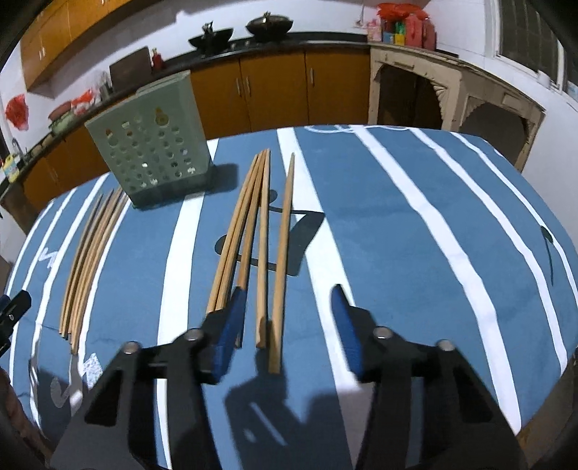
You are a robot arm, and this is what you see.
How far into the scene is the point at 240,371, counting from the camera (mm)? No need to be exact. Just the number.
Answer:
131
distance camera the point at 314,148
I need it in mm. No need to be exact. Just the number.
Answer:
310
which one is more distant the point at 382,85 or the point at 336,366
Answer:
point at 382,85
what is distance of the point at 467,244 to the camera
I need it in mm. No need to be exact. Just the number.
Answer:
180
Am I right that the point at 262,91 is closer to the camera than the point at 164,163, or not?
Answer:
No.
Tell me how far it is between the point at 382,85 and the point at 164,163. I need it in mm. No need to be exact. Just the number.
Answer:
1484
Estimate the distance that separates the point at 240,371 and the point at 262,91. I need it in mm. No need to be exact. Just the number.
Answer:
1389
